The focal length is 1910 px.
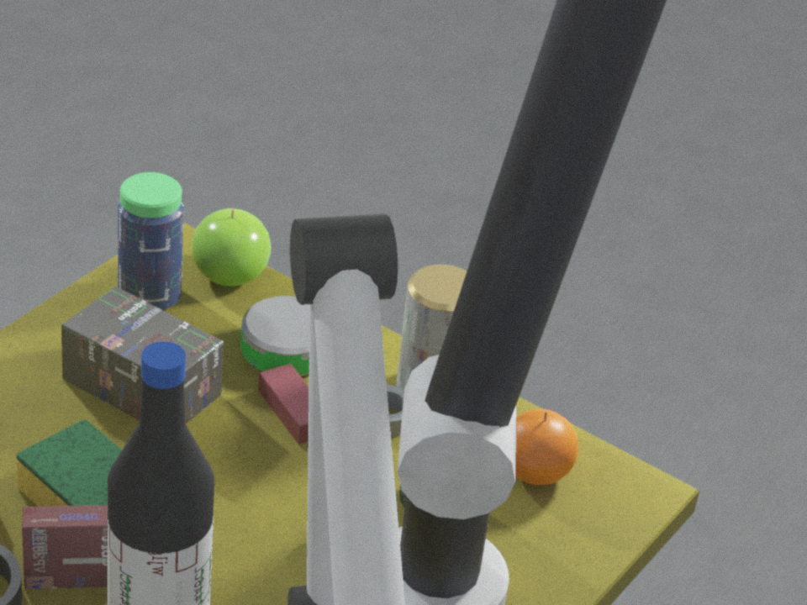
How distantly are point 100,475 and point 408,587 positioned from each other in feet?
0.897

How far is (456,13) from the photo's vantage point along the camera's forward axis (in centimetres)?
378.3

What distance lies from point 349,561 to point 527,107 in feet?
1.074

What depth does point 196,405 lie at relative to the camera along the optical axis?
1692mm

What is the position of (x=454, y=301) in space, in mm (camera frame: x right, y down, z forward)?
(44, -1, 1666)

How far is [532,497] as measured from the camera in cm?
165.6

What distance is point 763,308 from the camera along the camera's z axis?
309.9cm

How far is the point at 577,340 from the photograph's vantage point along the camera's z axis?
2.988 m

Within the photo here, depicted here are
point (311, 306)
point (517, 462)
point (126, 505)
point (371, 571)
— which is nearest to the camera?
point (371, 571)

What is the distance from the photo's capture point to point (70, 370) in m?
1.709

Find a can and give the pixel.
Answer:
(276, 334)

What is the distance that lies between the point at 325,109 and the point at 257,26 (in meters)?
0.313

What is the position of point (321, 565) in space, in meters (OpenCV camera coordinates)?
(-0.056, 0.178, 1.299)

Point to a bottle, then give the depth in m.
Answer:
(160, 497), 1.329 m

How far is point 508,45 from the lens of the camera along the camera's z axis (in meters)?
3.699

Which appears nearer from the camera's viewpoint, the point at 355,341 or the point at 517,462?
the point at 355,341

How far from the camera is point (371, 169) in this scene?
10.879 ft

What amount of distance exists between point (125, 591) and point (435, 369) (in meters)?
0.277

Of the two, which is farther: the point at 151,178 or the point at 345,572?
the point at 151,178
